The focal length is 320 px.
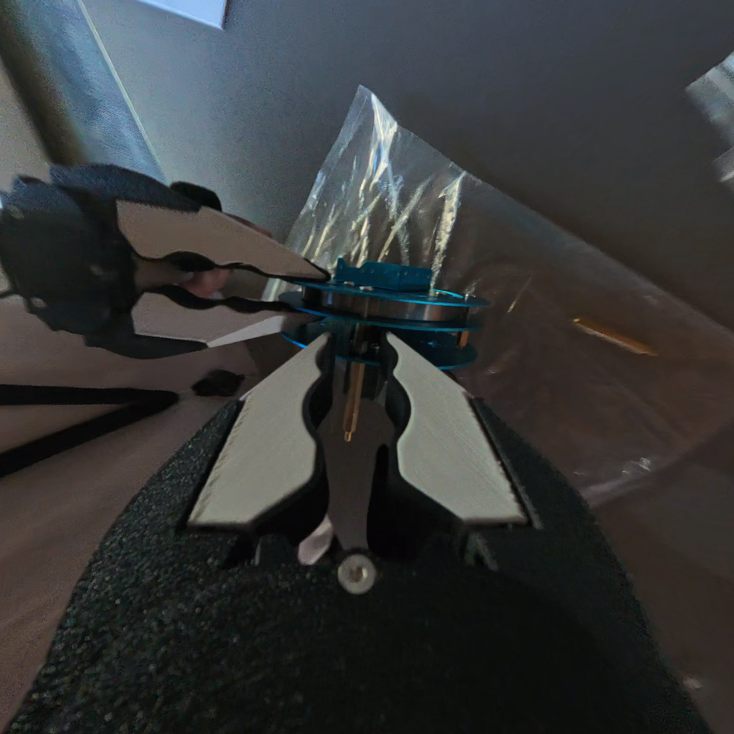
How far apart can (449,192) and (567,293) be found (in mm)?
103

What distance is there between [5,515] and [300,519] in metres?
0.237

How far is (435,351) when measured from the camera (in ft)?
0.535

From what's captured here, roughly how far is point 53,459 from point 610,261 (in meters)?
0.380

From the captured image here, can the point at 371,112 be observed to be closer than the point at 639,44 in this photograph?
No

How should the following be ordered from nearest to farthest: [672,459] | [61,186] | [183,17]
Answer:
[61,186] → [672,459] → [183,17]

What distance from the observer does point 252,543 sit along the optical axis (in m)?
0.063

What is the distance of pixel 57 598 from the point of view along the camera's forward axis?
0.182 m

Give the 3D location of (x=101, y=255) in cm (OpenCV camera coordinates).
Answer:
(-13.0, -5.5, 15.5)

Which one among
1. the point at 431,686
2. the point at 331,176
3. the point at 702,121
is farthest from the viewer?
the point at 331,176

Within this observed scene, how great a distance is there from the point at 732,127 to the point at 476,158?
12.2 cm

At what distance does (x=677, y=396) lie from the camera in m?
0.196

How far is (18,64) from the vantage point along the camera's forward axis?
154.2 cm

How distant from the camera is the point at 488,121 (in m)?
0.206

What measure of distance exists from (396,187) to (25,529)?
0.324m

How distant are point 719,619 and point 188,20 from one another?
602 millimetres

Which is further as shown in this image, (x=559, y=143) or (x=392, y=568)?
(x=559, y=143)

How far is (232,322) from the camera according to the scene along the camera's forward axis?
6.37 inches

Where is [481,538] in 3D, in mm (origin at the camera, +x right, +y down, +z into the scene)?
(21, 32, 60)

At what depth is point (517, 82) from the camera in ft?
0.642

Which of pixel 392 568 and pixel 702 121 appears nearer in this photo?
pixel 392 568

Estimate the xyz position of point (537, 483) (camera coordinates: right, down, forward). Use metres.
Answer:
(0.037, 0.025, 0.071)

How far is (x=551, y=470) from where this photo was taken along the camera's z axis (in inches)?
2.90
